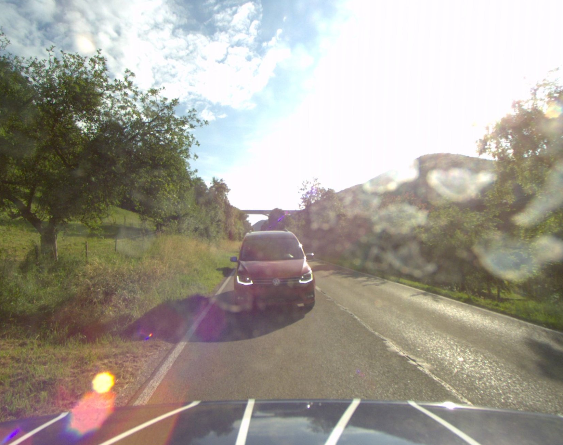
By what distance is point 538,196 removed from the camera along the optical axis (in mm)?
15433

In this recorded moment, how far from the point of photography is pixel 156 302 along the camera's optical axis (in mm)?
6944

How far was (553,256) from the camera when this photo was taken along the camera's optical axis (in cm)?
1014

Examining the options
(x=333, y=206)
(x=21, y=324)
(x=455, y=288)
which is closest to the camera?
(x=21, y=324)

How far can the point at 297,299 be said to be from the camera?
637 centimetres

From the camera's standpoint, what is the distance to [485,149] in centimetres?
1508

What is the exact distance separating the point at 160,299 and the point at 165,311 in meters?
1.15

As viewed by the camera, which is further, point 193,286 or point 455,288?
point 455,288

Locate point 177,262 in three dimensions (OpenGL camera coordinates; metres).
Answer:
(-5.01, -1.90, -14.32)

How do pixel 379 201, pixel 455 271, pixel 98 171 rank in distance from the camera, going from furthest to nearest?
pixel 379 201, pixel 455 271, pixel 98 171

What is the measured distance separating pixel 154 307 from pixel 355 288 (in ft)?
21.2

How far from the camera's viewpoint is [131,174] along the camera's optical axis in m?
8.64

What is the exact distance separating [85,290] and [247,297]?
12.8 feet

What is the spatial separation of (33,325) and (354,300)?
7.26 metres

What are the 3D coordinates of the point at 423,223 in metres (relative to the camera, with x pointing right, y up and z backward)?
(8.02, -0.10, -18.85)

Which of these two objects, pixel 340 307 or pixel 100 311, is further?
pixel 340 307

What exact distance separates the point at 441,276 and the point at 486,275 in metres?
3.74

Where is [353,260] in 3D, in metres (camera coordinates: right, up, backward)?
(6.30, -3.51, -28.80)

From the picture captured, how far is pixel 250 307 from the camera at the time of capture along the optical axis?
623cm

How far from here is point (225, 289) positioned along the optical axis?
1055 cm

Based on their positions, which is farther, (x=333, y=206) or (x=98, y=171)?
(x=333, y=206)

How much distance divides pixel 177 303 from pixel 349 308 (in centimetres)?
417

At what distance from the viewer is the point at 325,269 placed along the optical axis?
1731 cm
